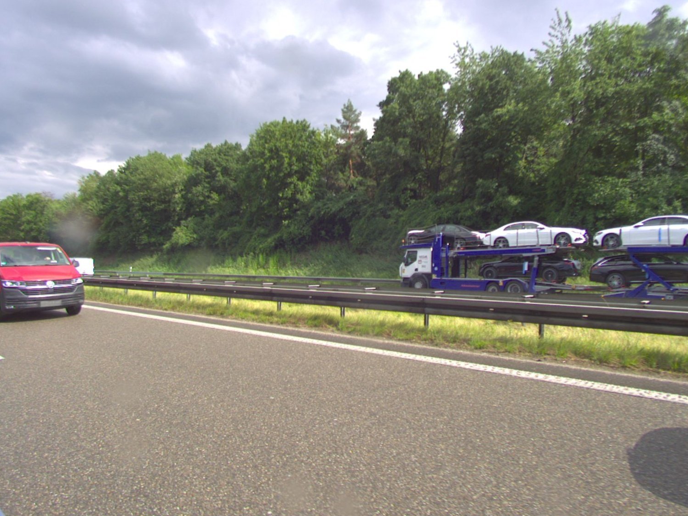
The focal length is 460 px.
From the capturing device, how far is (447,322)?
9.37 meters

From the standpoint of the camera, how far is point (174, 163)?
76629 millimetres

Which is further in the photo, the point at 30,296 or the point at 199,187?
the point at 199,187

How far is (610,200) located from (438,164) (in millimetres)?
17380

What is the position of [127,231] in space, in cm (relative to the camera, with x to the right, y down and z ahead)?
(-3312, -401, 6854)

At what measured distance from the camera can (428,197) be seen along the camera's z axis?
137ft

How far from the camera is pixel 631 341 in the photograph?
21.6 feet

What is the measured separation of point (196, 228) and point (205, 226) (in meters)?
2.03

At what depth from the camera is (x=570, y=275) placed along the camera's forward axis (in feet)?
72.0

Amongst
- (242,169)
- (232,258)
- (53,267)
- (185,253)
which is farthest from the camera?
(185,253)

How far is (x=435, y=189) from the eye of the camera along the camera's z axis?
4482 centimetres

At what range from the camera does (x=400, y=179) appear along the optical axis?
4515 centimetres

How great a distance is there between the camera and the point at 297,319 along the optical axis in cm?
972

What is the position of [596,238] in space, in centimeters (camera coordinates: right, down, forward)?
(1154, -85, 2153)

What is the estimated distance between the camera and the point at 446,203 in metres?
36.6

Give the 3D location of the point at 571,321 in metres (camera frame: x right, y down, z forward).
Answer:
(3.21, 0.87, 6.65)

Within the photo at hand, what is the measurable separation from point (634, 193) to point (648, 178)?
1.58 metres

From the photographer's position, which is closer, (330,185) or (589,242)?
(589,242)

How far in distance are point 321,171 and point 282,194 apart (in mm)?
5206

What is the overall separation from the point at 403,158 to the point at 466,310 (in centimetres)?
3375

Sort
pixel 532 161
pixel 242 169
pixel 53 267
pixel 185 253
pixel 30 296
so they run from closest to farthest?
pixel 30 296, pixel 53 267, pixel 532 161, pixel 242 169, pixel 185 253

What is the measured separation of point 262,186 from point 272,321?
40905 mm

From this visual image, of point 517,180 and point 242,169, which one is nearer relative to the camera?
point 517,180
